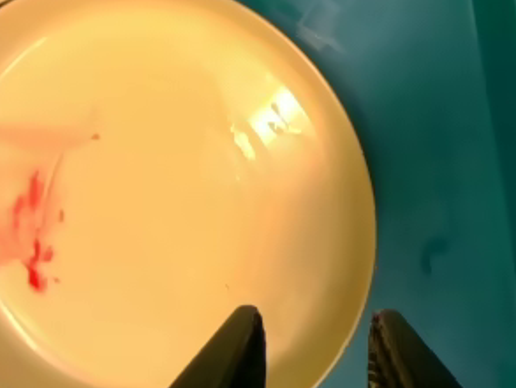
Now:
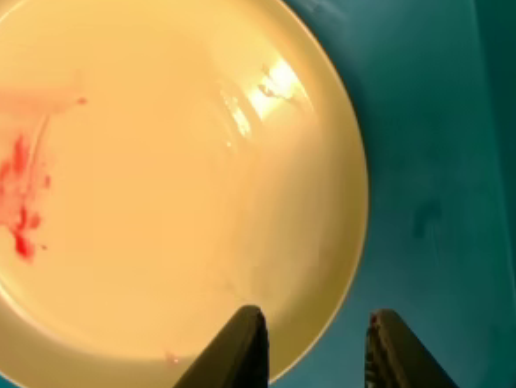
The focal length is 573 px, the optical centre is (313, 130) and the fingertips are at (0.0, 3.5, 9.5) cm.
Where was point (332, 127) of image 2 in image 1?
[339, 162]
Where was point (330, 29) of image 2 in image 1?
[336, 67]
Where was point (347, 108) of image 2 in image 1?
[354, 144]
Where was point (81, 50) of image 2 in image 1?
[96, 88]
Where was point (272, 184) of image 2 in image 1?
[280, 218]
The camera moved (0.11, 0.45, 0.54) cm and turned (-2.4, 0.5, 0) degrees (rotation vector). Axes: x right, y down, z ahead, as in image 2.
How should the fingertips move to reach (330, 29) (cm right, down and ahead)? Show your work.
Match in image 1: (336, 67)
Lens distortion: small
Corrected for the turn = (336, 67) rotated by (2.4, -0.5, 0) degrees = (331, 43)
Disparity in y = 43 − 29 = 14 px
Pixels from centre = 43 − 130 = -87 px
Depth = (focal length × move down − pixels from centre × move ahead) ÷ disparity = (573 × 0.45 − (-87) × 0.54) ÷ 14 = (257.85 − (-46.98)) ÷ 14 = 304.83 ÷ 14 = 21.8 cm
Right of the camera = (x − centre x) × depth ÷ focal length = (330 − 313) × 21.8 ÷ 573 = 0.6 cm
Down from the camera = (y − centre y) × depth ÷ focal length = (29 − 130) × 21.8 ÷ 573 = -3.8 cm
Offset = (right, down, depth) − fingertips = (0.6, -3.8, 21.8) − (0.0, 3.5, 9.5) = (0.6, -7.3, 12.3) cm
Would the fingertips close on that exact spot? no
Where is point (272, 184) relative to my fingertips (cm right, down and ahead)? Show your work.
Match in image 1: (280, 218)
Lens distortion: small, but there's too little parallax to triangulate reliably
Depth ≈ 22.1 cm
Right of the camera = (x − centre x) × depth ÷ focal length = (272 − 313) × 22.1 ÷ 573 = -1.6 cm
Down from the camera = (y − centre y) × depth ÷ focal length = (184 − 130) × 22.1 ÷ 573 = 2.1 cm
Offset = (right, down, depth) − fingertips = (-1.6, 2.1, 22.1) − (0.0, 3.5, 9.5) = (-1.6, -1.4, 12.6) cm
Would the fingertips close on that exact spot? no
